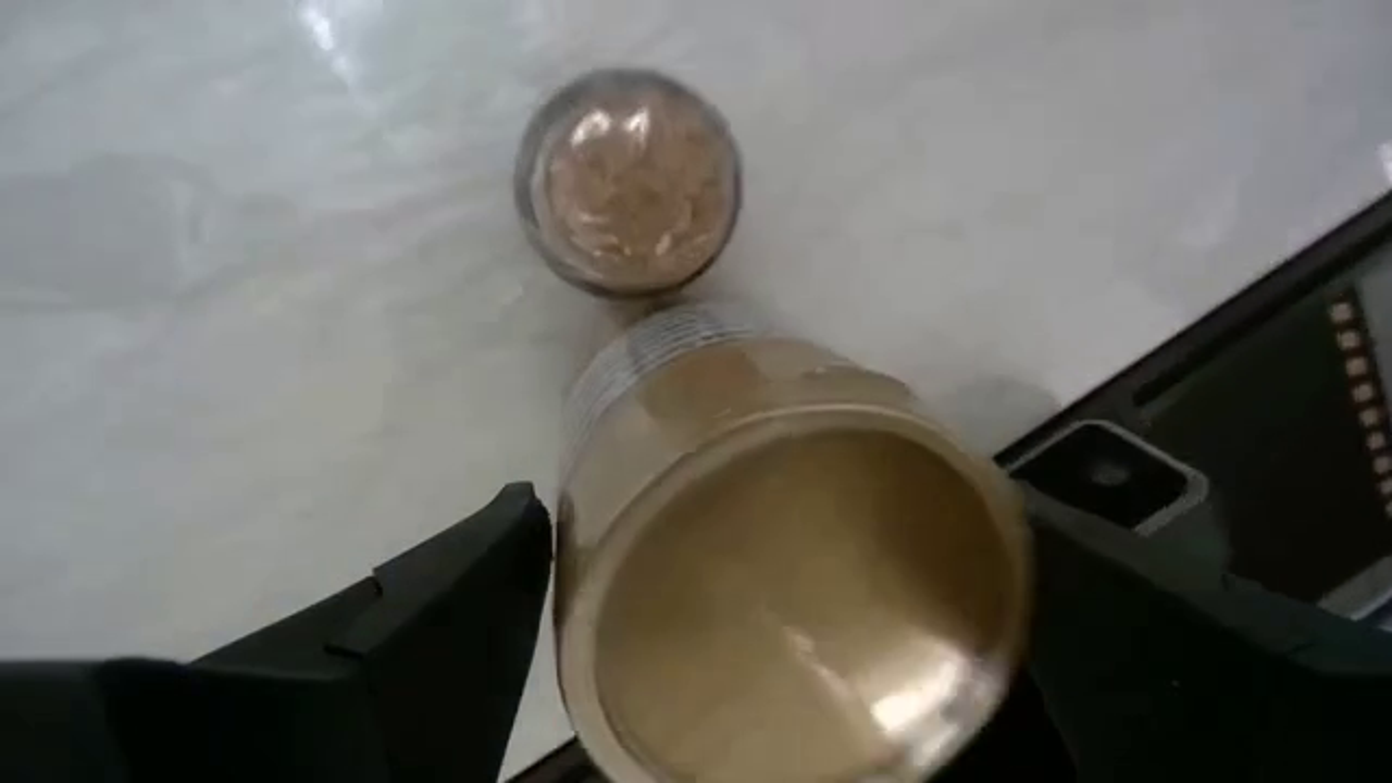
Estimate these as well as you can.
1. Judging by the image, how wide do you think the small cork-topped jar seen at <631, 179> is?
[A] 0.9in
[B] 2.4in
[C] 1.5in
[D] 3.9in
C
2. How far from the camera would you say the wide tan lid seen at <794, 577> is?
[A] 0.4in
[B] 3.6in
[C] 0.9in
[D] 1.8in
B
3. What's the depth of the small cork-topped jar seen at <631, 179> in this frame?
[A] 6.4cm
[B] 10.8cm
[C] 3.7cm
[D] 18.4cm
B
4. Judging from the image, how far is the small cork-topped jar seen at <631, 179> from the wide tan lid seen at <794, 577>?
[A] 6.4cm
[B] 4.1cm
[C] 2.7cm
A
